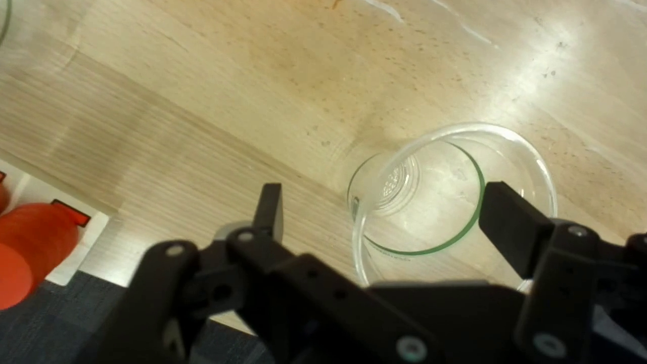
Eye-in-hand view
Query: Depth to the spot at pixel column 316, row 276, please.
Options: 6.2 inches | 3.5 inches | 1.1 inches | 2.0 inches
Result: 3.5 inches
Query: The spot at pixel column 137, row 165 and the spot at pixel column 316, row 276: distance?
Options: 3.6 inches | 1.8 inches | 7.2 inches
Result: 7.2 inches
Query: depth from camera for the spot at pixel column 137, row 165
Options: 39.5 inches | 9.0 inches | 82.7 inches | 18.9 inches
Result: 9.0 inches
Query: camera to the spot at pixel column 103, row 108 distance pls
Options: 20.7 inches | 13.3 inches | 8.6 inches
Result: 8.6 inches
Query: What distance is the spot at pixel column 39, row 231 from the camera at?
Options: 4.7 inches | 1.9 inches | 3.0 inches | 7.4 inches
Result: 7.4 inches
Query: What distance is the spot at pixel column 140, row 310 from the camera at?
Options: 5.9 inches | 3.3 inches
Result: 3.3 inches
